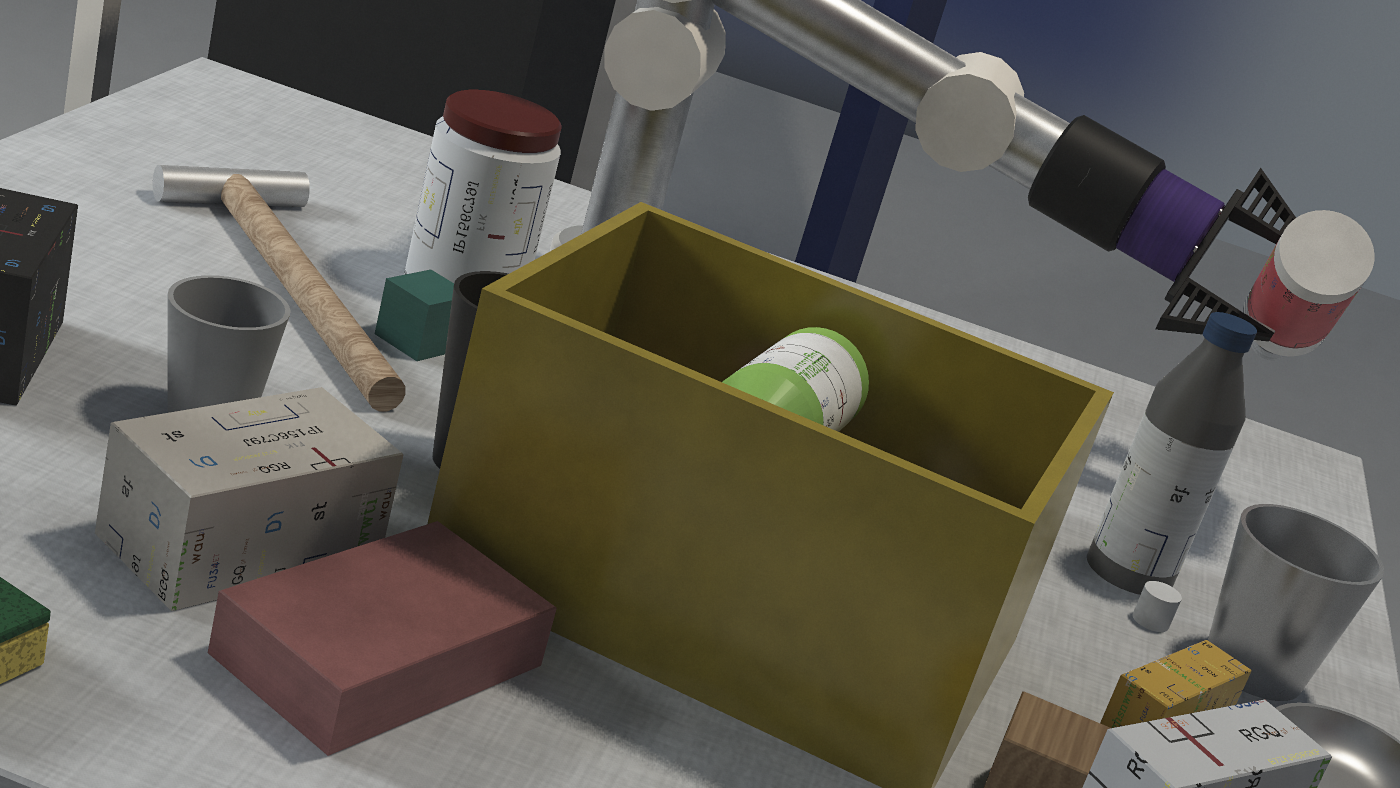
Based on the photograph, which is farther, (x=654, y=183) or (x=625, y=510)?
(x=654, y=183)

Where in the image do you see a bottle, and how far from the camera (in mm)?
[1309, 282], 1241 mm

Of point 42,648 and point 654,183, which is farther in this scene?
point 654,183

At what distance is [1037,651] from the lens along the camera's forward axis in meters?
1.131

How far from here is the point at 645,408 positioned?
3.116 feet

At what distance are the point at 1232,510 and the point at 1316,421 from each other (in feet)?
10.172

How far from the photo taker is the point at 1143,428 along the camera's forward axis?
120.8cm

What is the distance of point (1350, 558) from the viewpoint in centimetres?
116.4

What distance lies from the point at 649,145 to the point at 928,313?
33.2cm

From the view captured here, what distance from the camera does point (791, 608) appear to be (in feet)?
3.129

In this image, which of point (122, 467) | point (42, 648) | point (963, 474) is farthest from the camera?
point (963, 474)

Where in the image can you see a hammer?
(287,262)

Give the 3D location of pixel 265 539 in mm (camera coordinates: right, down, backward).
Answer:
(-220, 74, -963)

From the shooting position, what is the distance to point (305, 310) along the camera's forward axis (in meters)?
1.255

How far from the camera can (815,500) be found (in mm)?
930

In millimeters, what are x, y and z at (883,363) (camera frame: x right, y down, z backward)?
(106, -18, -1102)

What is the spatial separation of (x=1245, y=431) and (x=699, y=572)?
28.33 inches

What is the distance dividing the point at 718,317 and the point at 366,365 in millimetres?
226

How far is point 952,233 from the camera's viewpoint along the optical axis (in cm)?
483.6
